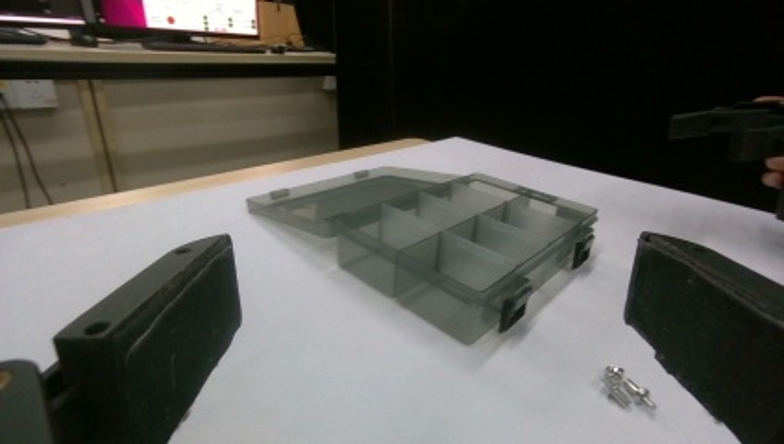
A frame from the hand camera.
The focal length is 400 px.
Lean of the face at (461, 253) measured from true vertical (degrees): 2
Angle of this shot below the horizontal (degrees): 25
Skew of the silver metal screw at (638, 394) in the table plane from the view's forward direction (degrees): 35
